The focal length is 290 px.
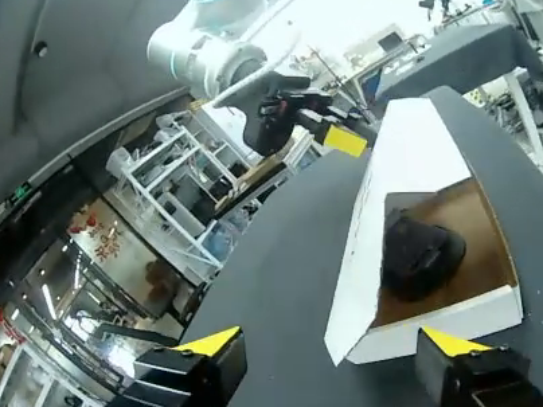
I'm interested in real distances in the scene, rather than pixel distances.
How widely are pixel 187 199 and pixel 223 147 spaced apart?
1.027 metres

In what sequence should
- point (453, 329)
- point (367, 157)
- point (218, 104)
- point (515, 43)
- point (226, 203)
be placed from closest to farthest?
point (453, 329)
point (218, 104)
point (367, 157)
point (515, 43)
point (226, 203)

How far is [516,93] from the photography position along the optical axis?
0.863 m

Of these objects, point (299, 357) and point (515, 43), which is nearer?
point (299, 357)

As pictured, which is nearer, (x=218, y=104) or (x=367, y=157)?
(x=218, y=104)

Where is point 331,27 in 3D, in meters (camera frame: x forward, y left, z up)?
(3.801, -0.781, 2.819)

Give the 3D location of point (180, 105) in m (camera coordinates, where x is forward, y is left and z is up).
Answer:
(4.488, 1.598, 1.675)

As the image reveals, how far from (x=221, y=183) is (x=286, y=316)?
3.413 metres

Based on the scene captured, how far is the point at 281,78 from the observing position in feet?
1.015

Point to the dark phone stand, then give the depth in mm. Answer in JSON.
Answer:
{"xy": [421, 255], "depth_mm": 216}

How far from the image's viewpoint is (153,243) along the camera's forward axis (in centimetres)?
313.4

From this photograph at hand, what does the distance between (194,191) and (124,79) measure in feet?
6.139

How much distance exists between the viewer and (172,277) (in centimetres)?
326.6

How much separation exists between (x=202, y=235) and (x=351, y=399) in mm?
3013

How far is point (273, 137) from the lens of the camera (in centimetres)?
34.7

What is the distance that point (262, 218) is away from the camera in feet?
2.741

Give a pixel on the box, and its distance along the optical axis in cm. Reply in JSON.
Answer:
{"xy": [479, 313], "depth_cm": 12.7}

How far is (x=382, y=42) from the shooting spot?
347.3cm

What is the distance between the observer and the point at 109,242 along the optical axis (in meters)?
2.839
